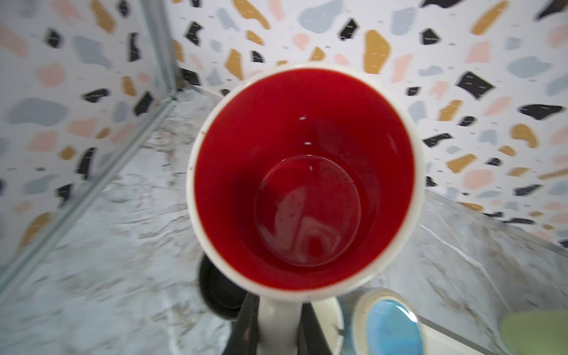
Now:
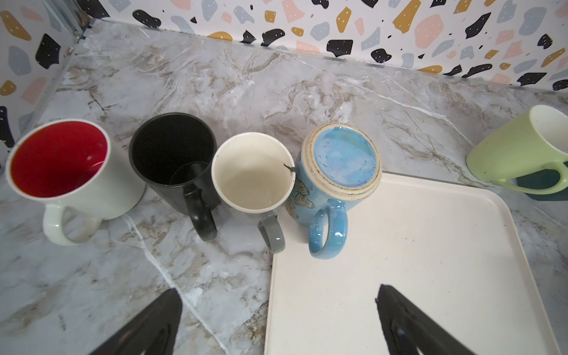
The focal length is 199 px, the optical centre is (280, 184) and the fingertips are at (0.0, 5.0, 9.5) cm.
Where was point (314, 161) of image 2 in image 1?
[365, 341]
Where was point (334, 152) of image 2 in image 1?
[388, 342]
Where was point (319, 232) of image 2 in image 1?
out of view
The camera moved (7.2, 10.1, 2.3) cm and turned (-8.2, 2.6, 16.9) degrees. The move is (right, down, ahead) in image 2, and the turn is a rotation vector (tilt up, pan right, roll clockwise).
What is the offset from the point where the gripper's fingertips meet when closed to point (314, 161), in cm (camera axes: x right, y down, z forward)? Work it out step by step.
Same point in image 1: (365, 341)
Lens distortion: small, but non-square pixels can throw off triangulation
Depth: about 18.4 cm
Right of the camera = (x - centre x) * depth / focal length = (314 - 280) * 18.4 / 199 = 3.1 cm
Down from the camera = (y - centre y) * depth / focal length = (161 - 184) * 18.4 / 199 = -2.1 cm
From the fingertips = (right, down, depth) - fingertips = (3.1, -2.1, 18.4) - (0.0, 5.0, 9.5) = (3.1, -7.1, 8.9) cm
Between the fingers? no
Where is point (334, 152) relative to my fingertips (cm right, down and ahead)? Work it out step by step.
Same point in image 1: (388, 342)
Lens distortion: small, but non-square pixels can throw off triangulation
Depth: about 19.2 cm
Right of the camera: about 5.2 cm
Down from the camera: about -2.9 cm
From the fingertips = (right, down, depth) - fingertips = (5.2, -2.9, 19.2) - (0.0, 5.0, 9.5) = (5.2, -7.9, 9.7) cm
Between the fingers? no
